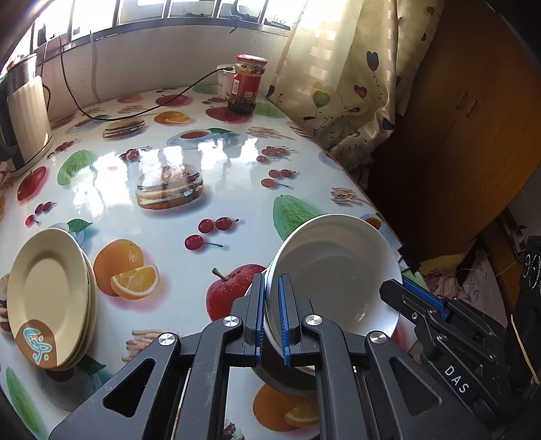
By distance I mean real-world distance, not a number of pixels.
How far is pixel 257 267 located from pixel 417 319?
0.16 metres

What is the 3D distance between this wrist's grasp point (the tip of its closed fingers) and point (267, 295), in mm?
19

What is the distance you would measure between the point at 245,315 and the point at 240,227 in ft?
0.54

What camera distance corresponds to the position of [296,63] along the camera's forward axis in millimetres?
447

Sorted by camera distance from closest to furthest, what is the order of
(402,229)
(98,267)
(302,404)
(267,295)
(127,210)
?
(267,295)
(302,404)
(98,267)
(127,210)
(402,229)

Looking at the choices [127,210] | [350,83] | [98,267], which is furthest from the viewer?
[350,83]

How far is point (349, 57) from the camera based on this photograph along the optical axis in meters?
0.45

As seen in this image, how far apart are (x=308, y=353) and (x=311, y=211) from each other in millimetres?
240

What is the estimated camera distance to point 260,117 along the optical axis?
42.8 cm

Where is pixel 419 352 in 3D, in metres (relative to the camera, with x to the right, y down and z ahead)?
(0.212, 0.176, 0.194)

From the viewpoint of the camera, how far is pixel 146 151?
27.9 centimetres

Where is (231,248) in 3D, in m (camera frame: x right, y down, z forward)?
(-0.041, 0.024, 0.225)

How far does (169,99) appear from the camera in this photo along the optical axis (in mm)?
404

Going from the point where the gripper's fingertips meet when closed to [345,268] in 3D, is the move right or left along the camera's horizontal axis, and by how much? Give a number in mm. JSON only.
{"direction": "right", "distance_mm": 64}

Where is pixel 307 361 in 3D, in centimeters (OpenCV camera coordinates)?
(1.4, 4.9, 6.4)

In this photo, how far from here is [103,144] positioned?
0.868ft

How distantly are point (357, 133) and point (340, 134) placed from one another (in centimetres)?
5.6

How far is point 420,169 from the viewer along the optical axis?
2.395 ft

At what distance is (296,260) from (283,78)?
57.1 centimetres

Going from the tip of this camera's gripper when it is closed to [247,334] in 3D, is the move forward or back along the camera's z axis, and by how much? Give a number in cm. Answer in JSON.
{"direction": "back", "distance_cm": 5.7}

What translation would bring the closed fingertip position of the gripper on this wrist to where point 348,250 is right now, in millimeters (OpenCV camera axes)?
(66, -16, 31)

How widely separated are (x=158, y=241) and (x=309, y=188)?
0.23 meters

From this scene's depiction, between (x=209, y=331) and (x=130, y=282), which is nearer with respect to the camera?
(x=209, y=331)

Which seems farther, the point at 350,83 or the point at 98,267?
the point at 350,83

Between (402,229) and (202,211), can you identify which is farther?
(402,229)

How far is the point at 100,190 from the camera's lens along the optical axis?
21.6 centimetres

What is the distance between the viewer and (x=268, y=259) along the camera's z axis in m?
0.23
